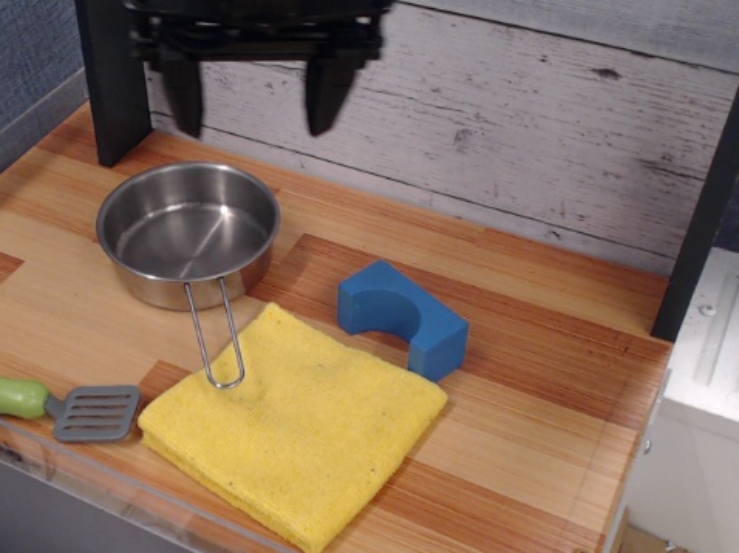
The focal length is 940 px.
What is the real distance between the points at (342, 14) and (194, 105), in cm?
7.2
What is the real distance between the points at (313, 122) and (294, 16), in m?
0.063
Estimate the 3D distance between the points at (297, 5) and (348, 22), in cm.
3.1
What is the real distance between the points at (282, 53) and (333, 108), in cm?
3.4
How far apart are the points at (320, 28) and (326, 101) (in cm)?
3.0
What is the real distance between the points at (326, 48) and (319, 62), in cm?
0.6
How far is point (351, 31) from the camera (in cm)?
37.3
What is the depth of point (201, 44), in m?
0.372
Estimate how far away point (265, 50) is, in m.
0.378
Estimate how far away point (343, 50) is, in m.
0.372
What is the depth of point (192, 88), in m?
0.380
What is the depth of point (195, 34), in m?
0.373
